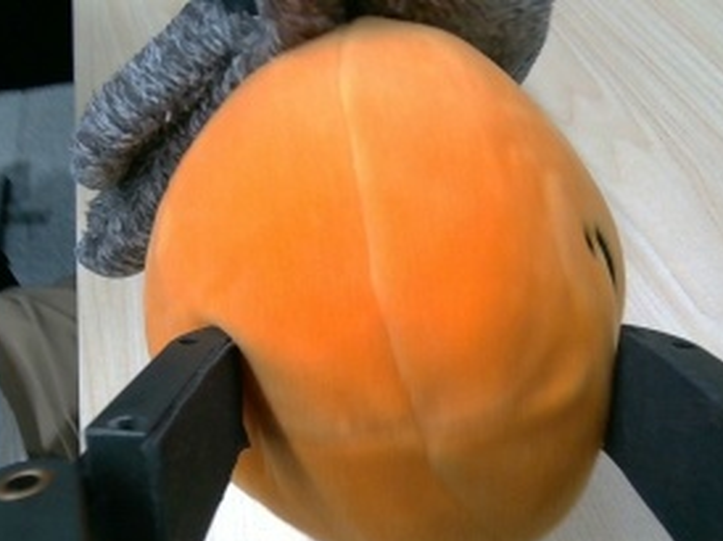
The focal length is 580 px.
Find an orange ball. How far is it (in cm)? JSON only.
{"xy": [383, 283], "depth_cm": 8.3}
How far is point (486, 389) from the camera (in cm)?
8.4
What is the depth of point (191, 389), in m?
0.07
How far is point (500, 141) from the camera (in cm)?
8.7
